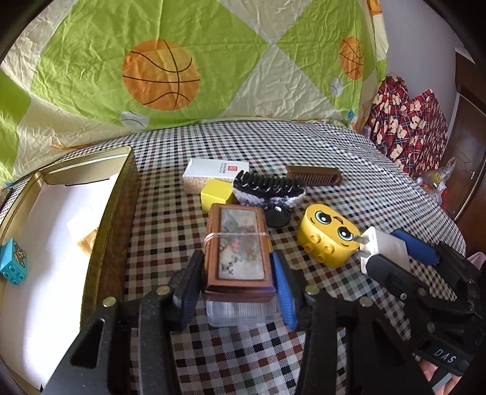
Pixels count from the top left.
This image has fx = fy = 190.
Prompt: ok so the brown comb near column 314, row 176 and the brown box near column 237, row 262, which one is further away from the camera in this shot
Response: the brown comb

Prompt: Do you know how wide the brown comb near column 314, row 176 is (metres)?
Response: roughly 0.027 m

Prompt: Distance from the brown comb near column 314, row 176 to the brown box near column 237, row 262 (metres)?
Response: roughly 0.182 m

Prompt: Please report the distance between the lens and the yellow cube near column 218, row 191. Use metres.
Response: roughly 0.183 m

